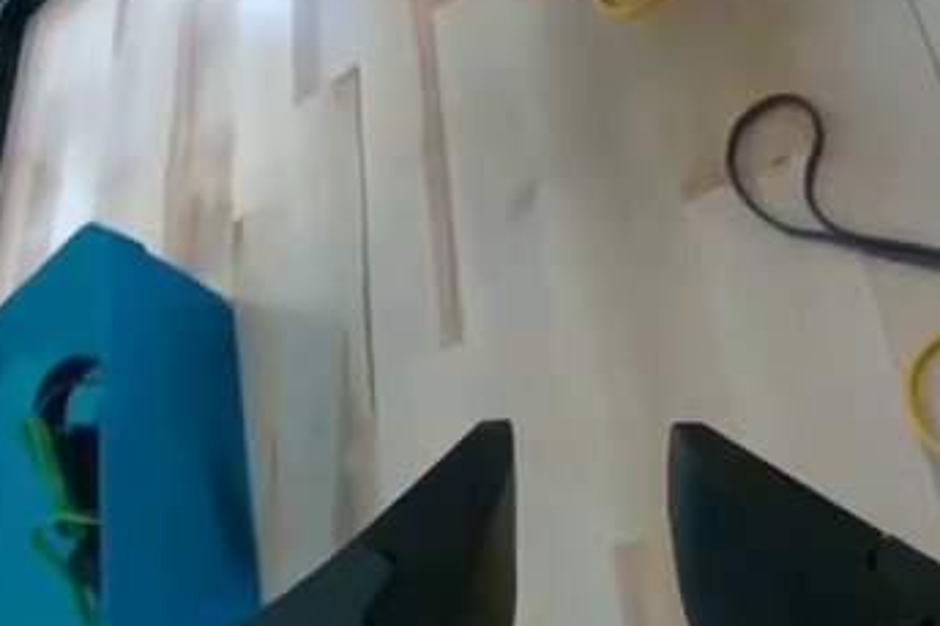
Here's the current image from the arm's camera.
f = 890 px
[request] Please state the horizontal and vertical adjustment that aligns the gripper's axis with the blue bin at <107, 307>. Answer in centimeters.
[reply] 16.4 centimeters left, then 5.8 centimeters down
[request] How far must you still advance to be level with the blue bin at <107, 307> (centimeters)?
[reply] about 21.5 centimeters
